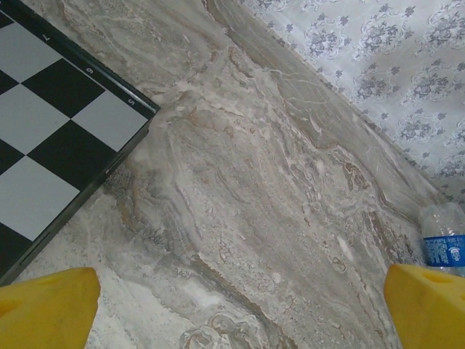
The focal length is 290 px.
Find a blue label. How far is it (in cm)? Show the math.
Pixel: (445, 250)
Opposite edges: (444, 236), (444, 266)
Span in the image = 266 - 236 = 30 px
True span: about 4.0 cm
Distance from the camera = focal length * true span / span in the image = 290 * 4.0 / 30 = 38.7 cm
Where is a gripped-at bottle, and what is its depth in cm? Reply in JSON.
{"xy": [441, 221], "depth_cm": 44.4}
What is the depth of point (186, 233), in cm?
25.6
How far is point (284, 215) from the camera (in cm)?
32.1
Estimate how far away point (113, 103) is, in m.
0.23
